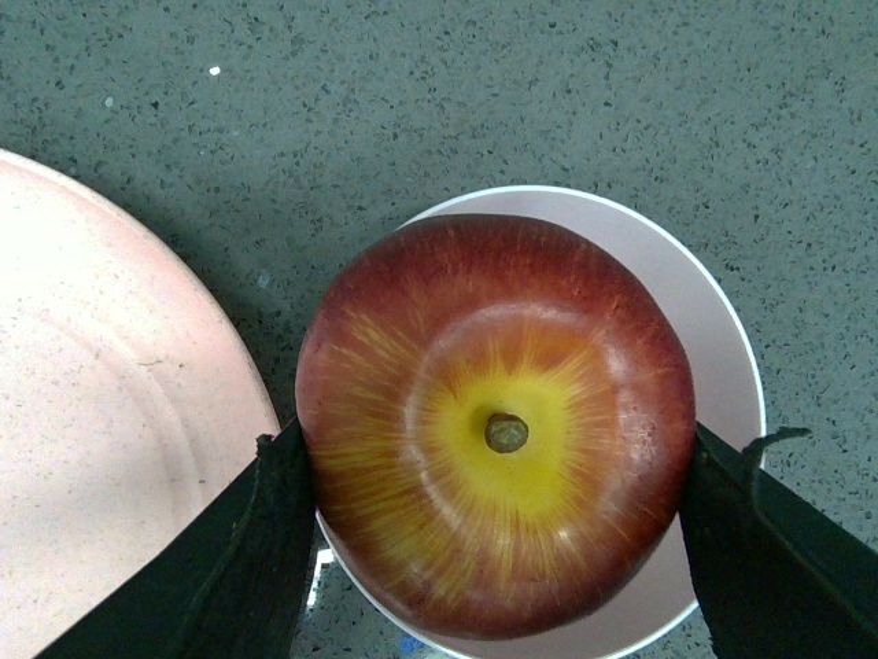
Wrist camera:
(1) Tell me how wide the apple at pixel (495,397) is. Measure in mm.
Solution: about 63 mm
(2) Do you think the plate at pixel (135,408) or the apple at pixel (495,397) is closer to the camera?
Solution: the apple
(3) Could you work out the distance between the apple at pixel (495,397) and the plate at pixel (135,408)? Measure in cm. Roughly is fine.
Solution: about 12 cm
